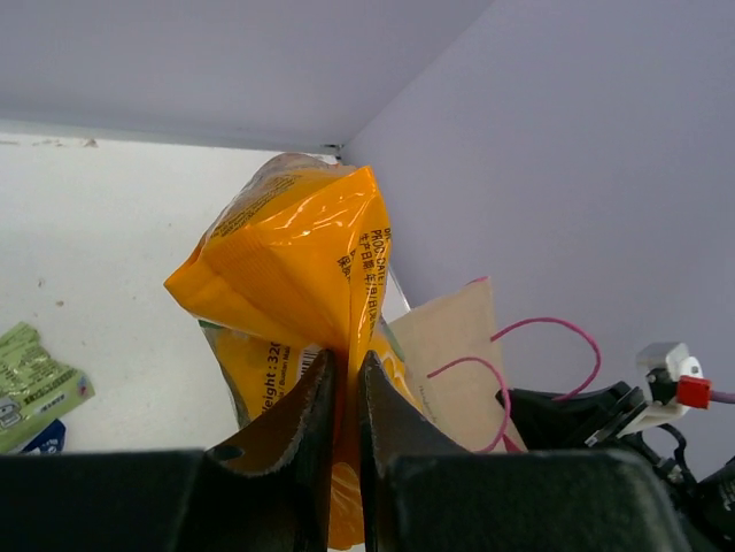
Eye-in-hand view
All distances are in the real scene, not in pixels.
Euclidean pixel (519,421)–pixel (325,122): 62.4 cm
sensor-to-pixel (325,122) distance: 82.8 cm
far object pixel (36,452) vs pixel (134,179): Pixel (134,179)
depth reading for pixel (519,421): 44.3 cm
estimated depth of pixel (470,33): 75.6 cm
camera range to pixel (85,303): 47.1 cm
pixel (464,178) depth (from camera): 80.5 cm
